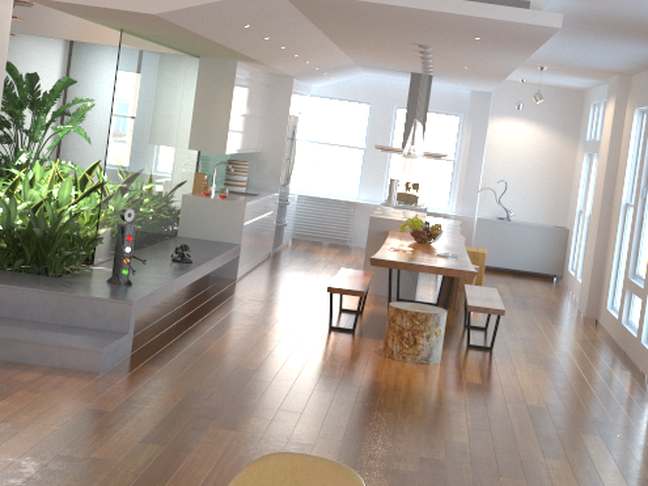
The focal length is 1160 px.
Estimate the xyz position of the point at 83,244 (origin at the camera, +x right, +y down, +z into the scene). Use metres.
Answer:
(-1.82, 0.00, 9.11)

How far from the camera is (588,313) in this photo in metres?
12.7

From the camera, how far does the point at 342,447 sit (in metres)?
6.41

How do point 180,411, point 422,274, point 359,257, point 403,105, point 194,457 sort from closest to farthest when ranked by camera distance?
point 194,457 < point 180,411 < point 422,274 < point 359,257 < point 403,105

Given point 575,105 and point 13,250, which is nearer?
point 13,250

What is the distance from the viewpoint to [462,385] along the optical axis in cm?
835

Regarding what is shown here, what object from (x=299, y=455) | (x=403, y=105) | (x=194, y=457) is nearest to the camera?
(x=299, y=455)

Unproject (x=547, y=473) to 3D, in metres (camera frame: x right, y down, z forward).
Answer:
(1.22, 1.26, 6.32)

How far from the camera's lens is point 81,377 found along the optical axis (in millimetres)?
7331

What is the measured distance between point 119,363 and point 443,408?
2.14m

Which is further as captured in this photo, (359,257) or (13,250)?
(359,257)

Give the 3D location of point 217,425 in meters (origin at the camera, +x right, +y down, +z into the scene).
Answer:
(-0.58, 1.00, 6.59)

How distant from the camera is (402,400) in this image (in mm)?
7686

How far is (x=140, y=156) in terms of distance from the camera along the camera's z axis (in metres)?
10.5

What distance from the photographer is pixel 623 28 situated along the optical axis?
8.13m

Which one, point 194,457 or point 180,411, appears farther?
point 180,411

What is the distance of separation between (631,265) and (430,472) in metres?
5.56

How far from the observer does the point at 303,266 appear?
46.5 ft

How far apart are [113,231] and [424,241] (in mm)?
3058

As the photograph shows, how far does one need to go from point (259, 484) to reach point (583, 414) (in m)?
4.78

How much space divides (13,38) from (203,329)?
5299mm

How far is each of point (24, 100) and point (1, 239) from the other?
11.6 feet

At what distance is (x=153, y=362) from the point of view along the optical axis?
7.99 metres
